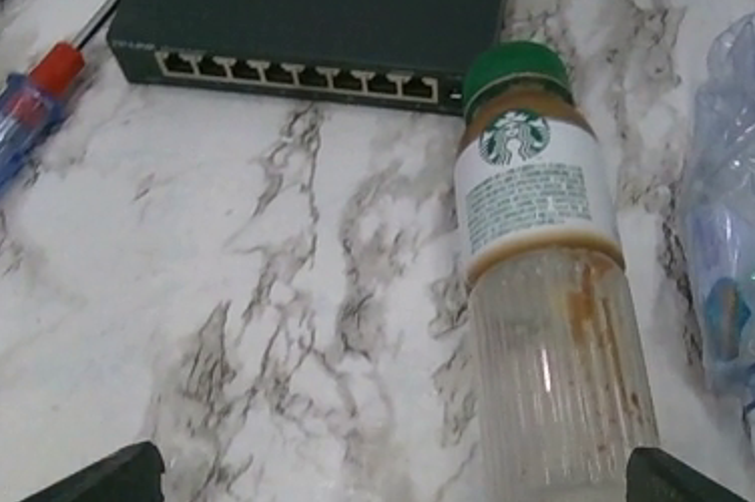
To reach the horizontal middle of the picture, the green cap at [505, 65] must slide left.
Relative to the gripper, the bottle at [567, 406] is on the right.
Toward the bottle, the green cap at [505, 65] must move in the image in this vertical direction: down.
